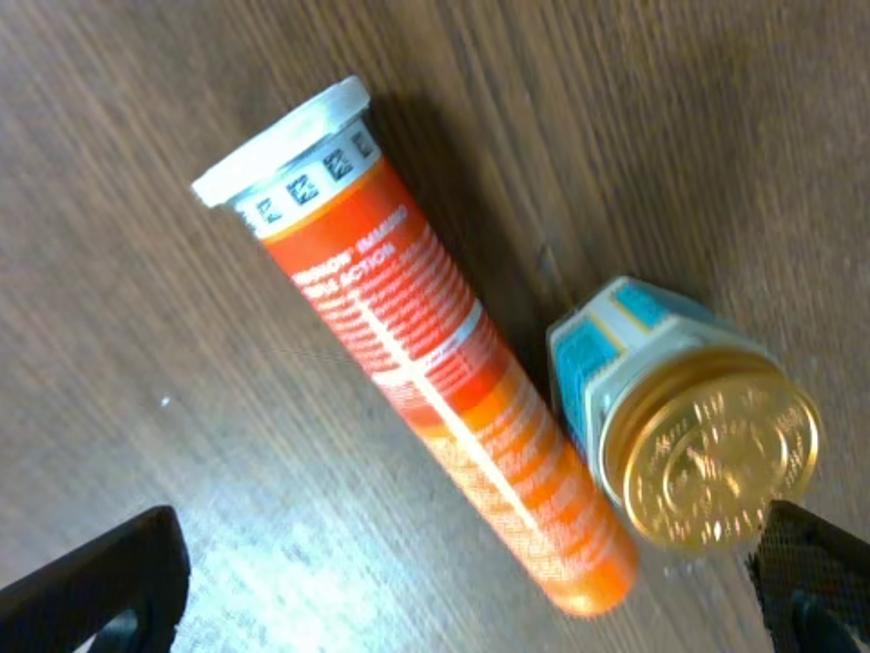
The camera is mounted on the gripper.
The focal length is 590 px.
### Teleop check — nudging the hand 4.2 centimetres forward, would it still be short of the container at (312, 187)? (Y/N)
N.

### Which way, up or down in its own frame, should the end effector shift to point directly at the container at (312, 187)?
Up.

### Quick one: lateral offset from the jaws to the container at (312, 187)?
Left 2.6 centimetres.

